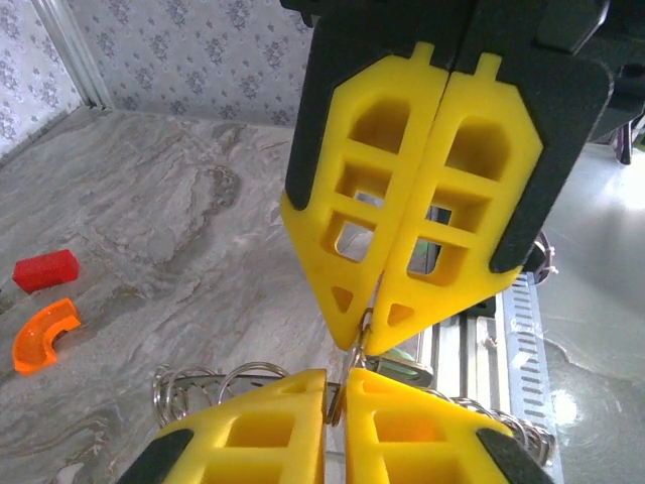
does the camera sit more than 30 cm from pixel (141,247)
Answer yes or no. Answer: Yes.
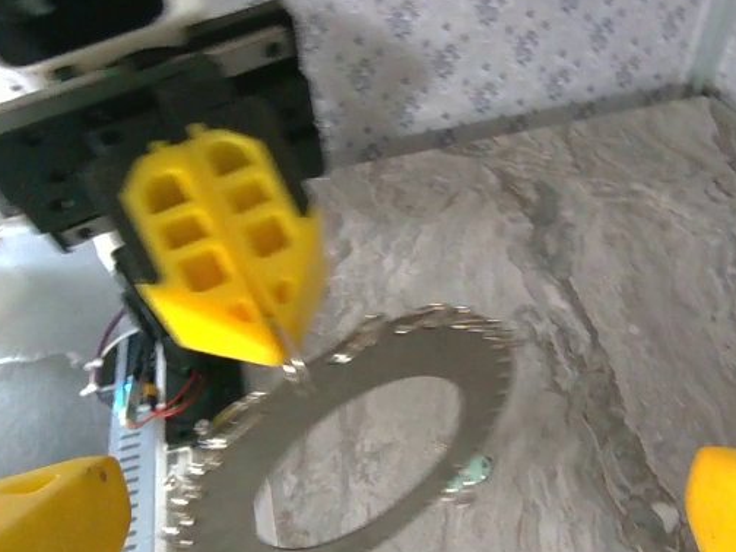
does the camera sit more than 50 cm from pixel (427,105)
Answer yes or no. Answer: Yes.
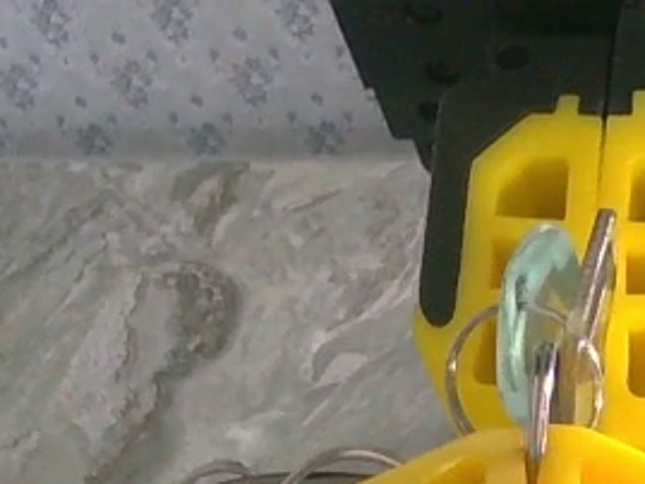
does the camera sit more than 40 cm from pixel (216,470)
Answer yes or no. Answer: Yes.
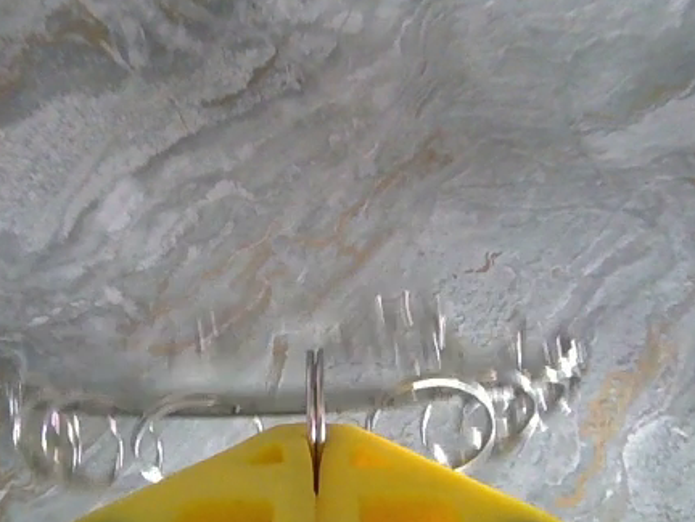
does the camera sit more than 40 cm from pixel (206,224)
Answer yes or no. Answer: No.
